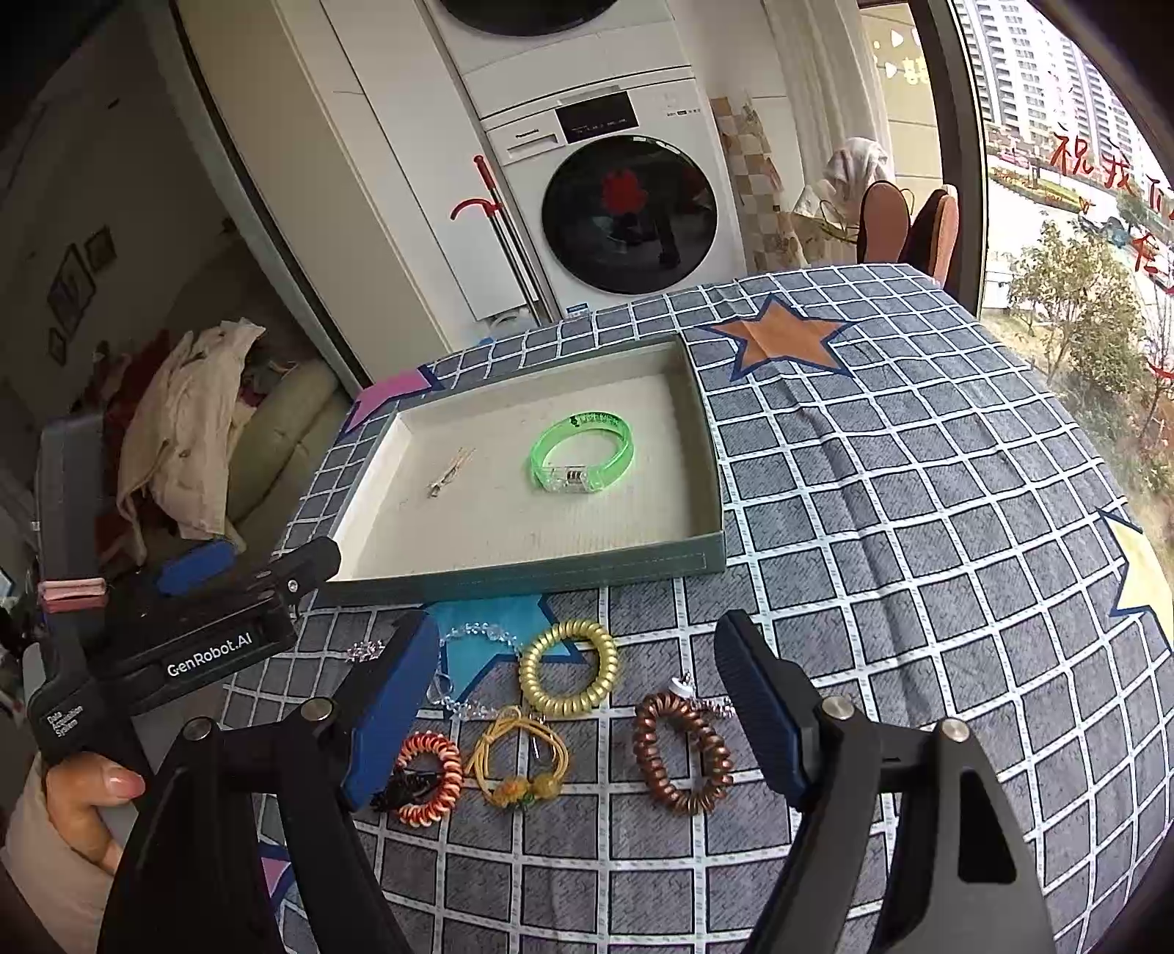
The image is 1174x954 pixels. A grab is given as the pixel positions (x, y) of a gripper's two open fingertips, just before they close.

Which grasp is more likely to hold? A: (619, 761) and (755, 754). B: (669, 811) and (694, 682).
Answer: A

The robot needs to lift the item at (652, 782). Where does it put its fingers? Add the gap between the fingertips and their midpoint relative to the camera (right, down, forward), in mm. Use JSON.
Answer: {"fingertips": [[617, 746], [754, 738]], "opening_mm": 63, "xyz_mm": [50, 110, 179]}

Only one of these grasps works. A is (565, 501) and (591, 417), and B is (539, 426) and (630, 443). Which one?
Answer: A

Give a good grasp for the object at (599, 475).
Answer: [[528, 479], [640, 432]]

